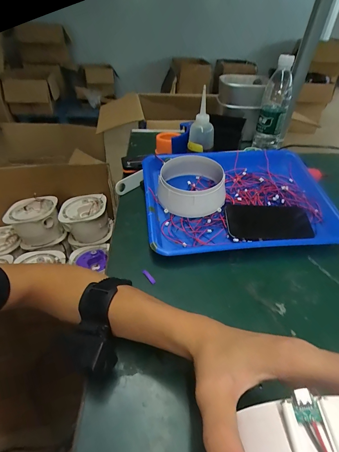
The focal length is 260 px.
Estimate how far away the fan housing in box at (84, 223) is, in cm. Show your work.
Edge pixels: (58, 220), (111, 220)
Physical size ≈ 17.5 cm
Size in pixels = 111 − 58 = 53 px
Distance from the camera = focal length × physical size ÷ size in pixels = 260 × 17.5 ÷ 53 = 85.8 cm
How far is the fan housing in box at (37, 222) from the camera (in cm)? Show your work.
Edge pixels: (2, 222), (57, 210)
Physical size ≈ 17.9 cm
Size in pixels = √((57 − 2)² + (222 − 210)²) = 56 px
Distance from the camera = focal length × physical size ÷ size in pixels = 260 × 17.9 ÷ 56 = 83.1 cm
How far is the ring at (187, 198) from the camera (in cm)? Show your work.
Edge pixels: (157, 189), (225, 189)
Physical size ≈ 12.8 cm
Size in pixels = 225 − 157 = 68 px
Distance from the camera = focal length × physical size ÷ size in pixels = 260 × 12.8 ÷ 68 = 48.9 cm
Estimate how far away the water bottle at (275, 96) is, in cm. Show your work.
Edge pixels: (287, 54), (263, 149)
Physical size ≈ 24.1 cm
Size in pixels = √((287 − 263)² + (149 − 54)²) = 98 px
Distance from the camera = focal length × physical size ÷ size in pixels = 260 × 24.1 ÷ 98 = 63.9 cm
